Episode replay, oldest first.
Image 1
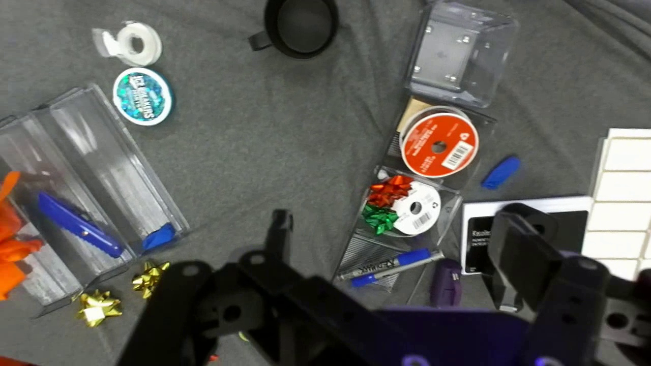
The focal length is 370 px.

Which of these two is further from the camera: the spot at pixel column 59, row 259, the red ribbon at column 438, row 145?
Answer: spot at pixel column 59, row 259
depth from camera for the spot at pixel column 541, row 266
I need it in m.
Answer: 0.126
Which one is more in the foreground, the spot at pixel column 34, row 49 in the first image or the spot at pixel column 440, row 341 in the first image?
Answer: spot at pixel column 440, row 341 in the first image
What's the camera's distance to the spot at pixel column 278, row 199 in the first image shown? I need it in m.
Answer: 0.590
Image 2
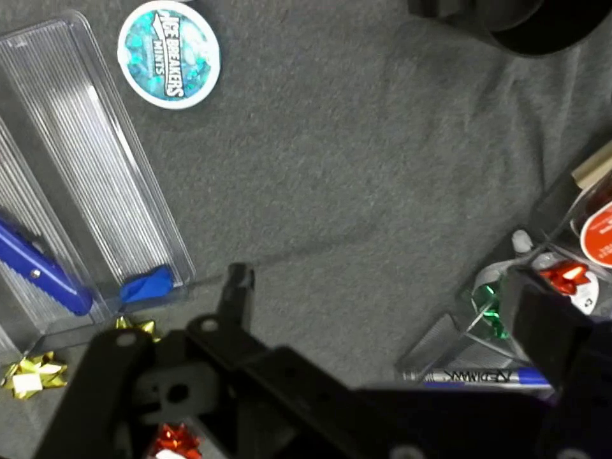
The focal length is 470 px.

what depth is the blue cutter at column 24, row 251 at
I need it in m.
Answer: 0.424
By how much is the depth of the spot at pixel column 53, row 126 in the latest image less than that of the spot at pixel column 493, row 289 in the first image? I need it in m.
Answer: 0.188
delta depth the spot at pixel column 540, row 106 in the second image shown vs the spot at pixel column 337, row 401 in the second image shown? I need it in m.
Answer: 0.317
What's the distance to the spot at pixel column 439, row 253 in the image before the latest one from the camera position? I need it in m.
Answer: 0.586
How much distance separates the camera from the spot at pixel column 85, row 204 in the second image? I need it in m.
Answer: 0.432
